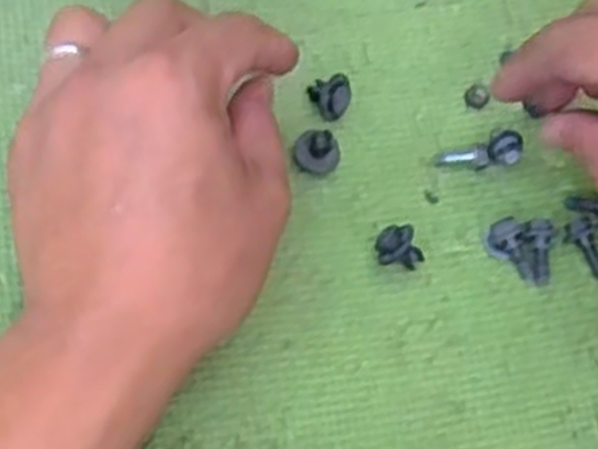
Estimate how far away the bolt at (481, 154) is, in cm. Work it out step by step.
Opposite edges: (435, 166), (520, 134)
Real size: about 3.9 cm
Size in the image = sqrt((520 - 435)^2 + (166 - 134)^2) = 91 px
Focal length: about 980 px
Distance from the camera = focal length * real size / size in the image = 980 * 3.9 / 91 = 42.0 cm
